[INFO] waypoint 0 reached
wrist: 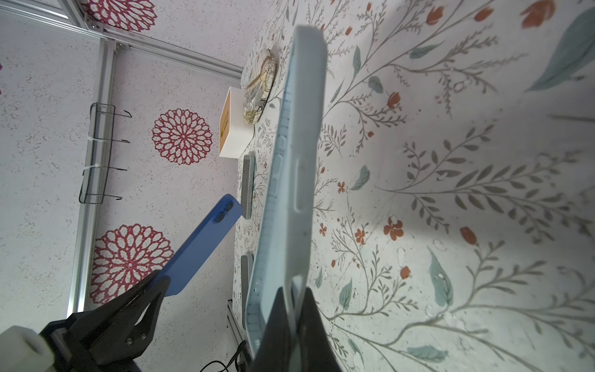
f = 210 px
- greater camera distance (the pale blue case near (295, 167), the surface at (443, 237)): The surface at (443, 237)
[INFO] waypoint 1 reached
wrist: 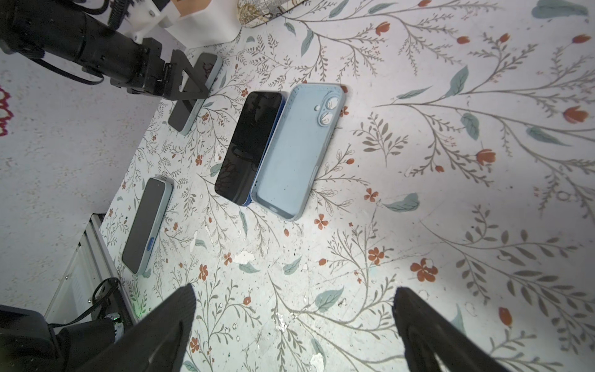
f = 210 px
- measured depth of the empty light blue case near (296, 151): 24.6 cm
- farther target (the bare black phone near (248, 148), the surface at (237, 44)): The surface at (237, 44)
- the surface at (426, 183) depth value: 17.3 cm
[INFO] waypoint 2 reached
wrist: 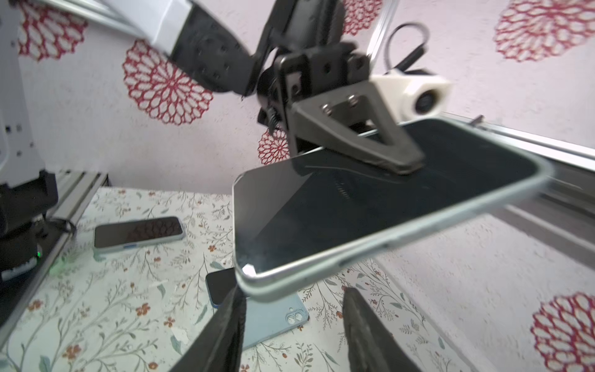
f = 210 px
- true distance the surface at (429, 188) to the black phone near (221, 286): 40.0 cm
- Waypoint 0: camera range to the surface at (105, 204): 56.0 cm
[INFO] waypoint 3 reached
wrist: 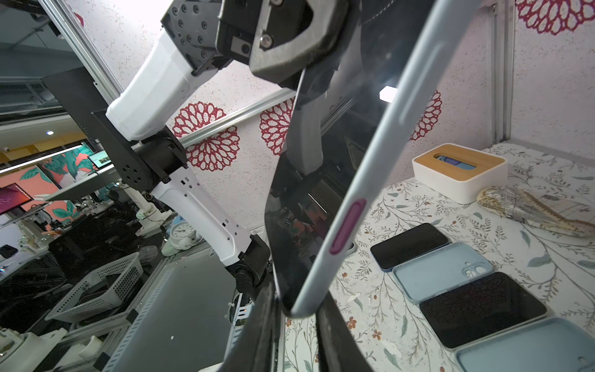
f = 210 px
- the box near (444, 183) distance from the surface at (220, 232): 53.2 cm
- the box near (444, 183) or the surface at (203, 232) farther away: The box near (444, 183)
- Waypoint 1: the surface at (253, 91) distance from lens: 29.9 cm
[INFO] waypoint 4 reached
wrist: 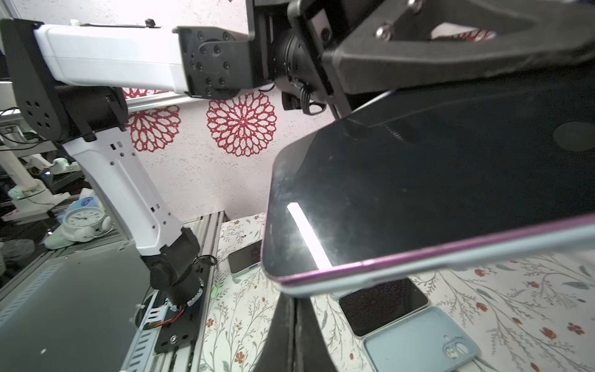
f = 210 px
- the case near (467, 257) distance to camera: 5.1 cm
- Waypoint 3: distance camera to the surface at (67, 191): 74.1 cm
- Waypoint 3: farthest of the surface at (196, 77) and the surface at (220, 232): The surface at (220, 232)
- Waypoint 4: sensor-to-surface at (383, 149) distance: 8.1 cm
